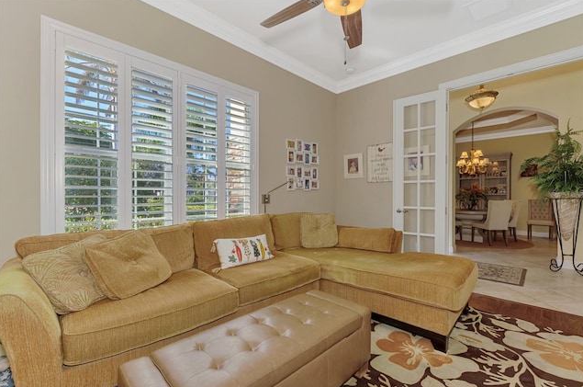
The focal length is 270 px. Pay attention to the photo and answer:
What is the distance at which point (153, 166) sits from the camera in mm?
2460

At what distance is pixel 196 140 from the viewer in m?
2.76

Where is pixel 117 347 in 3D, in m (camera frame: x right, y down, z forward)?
(-0.90, 0.80, 1.40)

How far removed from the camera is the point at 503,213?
5496 millimetres

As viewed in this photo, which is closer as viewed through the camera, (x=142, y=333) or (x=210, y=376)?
(x=210, y=376)

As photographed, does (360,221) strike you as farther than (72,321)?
Yes

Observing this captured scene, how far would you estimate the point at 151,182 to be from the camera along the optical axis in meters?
2.45

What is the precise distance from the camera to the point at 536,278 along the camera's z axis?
11.5 ft

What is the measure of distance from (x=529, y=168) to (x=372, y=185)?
6020mm

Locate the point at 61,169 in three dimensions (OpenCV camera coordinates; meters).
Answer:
(-1.69, -0.18, 1.98)

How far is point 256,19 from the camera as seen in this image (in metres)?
2.82

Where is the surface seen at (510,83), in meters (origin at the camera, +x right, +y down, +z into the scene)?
(3.78, -1.91, 4.64)

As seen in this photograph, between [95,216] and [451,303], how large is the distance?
2.74m

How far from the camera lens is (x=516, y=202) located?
5.91 m

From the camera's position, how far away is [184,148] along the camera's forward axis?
265 cm

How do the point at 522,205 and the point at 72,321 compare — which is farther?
the point at 522,205

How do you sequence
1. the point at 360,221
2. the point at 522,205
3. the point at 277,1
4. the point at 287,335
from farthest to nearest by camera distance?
the point at 522,205, the point at 360,221, the point at 277,1, the point at 287,335

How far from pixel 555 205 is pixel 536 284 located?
51.2 inches

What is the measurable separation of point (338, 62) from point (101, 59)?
2.80 meters

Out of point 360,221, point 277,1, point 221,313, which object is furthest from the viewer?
point 360,221

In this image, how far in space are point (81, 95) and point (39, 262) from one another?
4.21ft

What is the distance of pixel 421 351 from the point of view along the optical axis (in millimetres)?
1918

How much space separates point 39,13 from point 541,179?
5778mm
